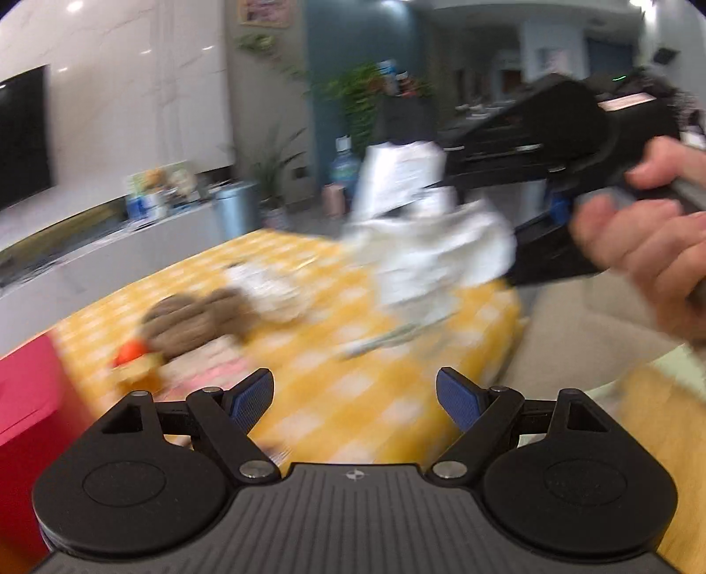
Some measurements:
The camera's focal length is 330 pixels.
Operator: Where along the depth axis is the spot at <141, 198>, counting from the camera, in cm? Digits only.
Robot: 144.2
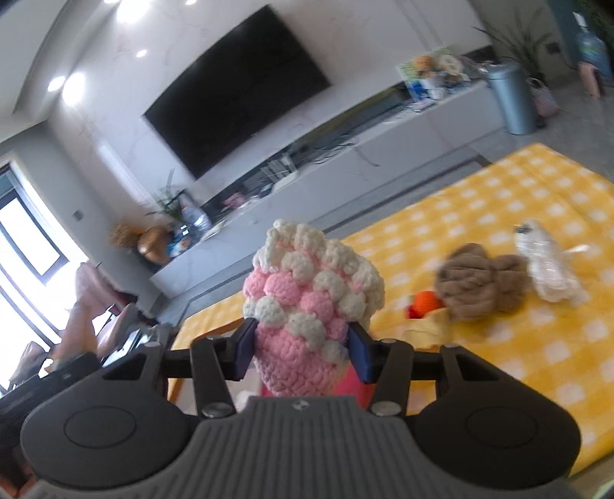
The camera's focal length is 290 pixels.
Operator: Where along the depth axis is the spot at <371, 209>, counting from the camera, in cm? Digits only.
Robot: 145.7
